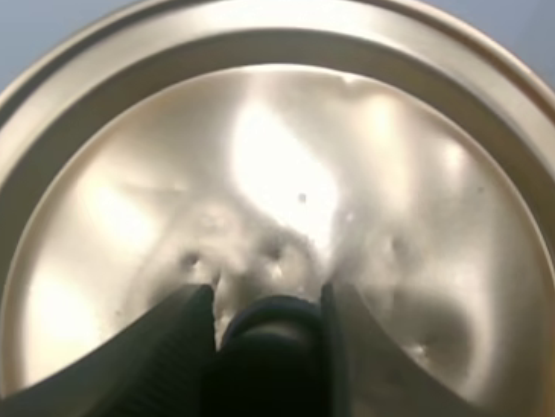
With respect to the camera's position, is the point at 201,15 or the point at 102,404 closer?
the point at 102,404

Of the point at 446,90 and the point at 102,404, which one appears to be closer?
the point at 102,404

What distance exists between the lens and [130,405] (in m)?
0.08

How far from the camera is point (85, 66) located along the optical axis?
14.7 cm

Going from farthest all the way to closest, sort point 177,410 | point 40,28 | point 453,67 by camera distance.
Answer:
point 40,28 → point 453,67 → point 177,410

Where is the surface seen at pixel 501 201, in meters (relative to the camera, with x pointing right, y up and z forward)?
(0.055, 0.002, 0.143)

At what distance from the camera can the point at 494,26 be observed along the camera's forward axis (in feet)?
1.33

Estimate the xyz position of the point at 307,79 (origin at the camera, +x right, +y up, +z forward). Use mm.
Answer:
(8, 33, 148)

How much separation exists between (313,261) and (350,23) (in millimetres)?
58

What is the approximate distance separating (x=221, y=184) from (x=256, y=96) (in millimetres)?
24

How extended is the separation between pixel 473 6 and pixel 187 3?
305 millimetres

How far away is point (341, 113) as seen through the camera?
147 millimetres

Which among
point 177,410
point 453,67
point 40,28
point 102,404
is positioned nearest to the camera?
point 102,404

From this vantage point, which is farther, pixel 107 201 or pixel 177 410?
pixel 107 201

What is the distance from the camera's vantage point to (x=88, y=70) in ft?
0.48

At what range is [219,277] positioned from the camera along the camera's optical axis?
0.482ft

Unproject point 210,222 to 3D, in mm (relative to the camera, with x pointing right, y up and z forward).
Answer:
(-16, -3, 149)

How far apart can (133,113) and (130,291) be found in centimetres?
4.5

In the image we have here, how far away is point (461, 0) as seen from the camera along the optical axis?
0.39 meters

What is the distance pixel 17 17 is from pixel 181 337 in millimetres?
268

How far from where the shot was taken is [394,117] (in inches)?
5.72

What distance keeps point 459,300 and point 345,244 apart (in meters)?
0.03

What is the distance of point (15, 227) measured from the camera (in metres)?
0.15
